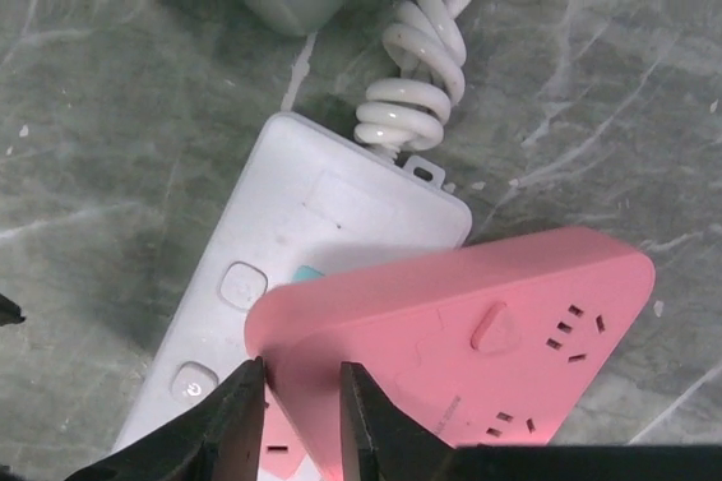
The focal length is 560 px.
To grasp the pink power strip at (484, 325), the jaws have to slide right.
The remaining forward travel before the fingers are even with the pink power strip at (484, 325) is 1.8 cm.
